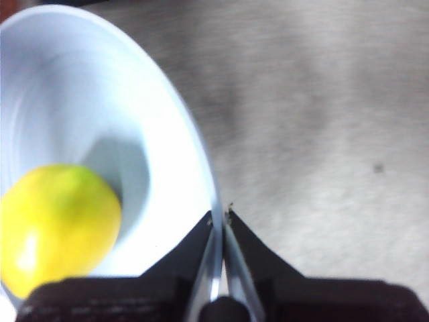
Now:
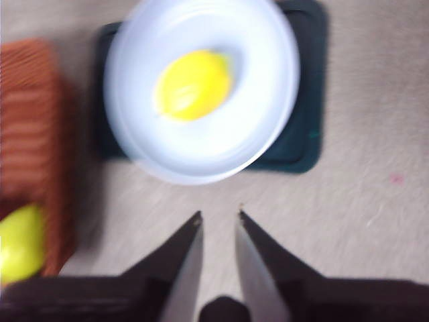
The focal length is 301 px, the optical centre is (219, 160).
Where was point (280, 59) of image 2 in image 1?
out of view
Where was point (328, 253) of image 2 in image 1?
[380, 67]
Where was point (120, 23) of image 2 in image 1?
out of view
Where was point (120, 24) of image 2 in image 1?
out of view
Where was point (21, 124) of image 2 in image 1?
out of view
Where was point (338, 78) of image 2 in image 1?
out of view
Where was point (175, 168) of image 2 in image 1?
out of view
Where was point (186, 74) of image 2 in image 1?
out of view
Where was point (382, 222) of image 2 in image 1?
out of view
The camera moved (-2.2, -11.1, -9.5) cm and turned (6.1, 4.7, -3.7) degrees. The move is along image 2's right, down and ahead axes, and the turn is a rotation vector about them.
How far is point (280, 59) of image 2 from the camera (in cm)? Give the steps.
Same point in image 1: out of view, so can't triangulate
Depth by eye: about 26.9 cm
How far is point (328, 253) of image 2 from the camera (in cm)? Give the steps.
Same point in image 1: (380, 67)
Lens distortion: small
Corrected for the turn = (380, 67) rotated by (-6.1, -4.7, 3.7) degrees = (350, 113)
Disparity in y = 113 - 253 = -140 px
Pixels from centre = 113 - 160 = -47 px
Depth = (focal length * move down - pixels from centre * move ahead) / disparity = (301 * (-11.1) - (-47) * (-9.5)) / (-140) = (-3341.1 - 446.5) / (-140) = -3787.6 / (-140) = 27.1 cm
